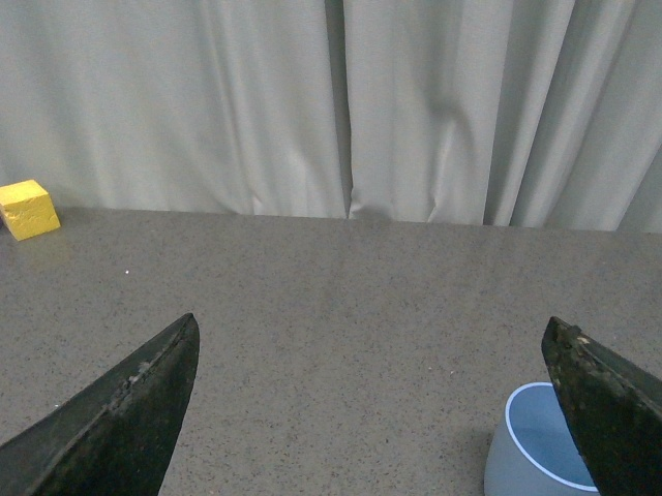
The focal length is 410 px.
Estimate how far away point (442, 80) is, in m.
0.575
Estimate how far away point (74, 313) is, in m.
0.474
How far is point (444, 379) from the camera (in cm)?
42.8
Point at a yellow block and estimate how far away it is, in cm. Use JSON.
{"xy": [27, 209], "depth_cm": 58.3}
